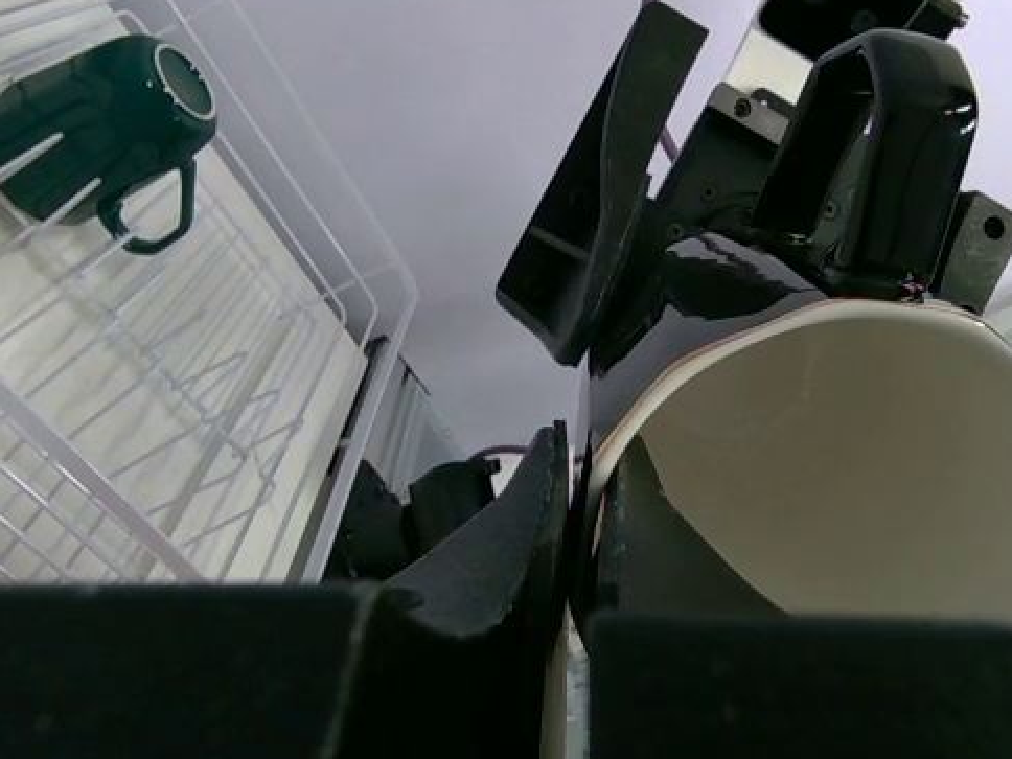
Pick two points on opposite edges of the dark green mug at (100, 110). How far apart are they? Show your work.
Real size ≈ 11.0 cm
Edge pixels: (62, 221), (127, 36)
Apparent size = sqrt((127 - 62)^2 + (221 - 36)^2) = 196 px
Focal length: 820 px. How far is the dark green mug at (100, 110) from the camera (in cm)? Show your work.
Distance = focal length * real size / apparent size = 820 * 11.0 / 196 = 46.0 cm
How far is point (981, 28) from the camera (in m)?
0.798
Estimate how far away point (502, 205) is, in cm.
82.6
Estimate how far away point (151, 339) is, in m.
0.560
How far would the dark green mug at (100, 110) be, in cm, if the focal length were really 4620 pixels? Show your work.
Distance = focal length * real size / apparent size = 4620 * 11.0 / 196 = 259.3 cm
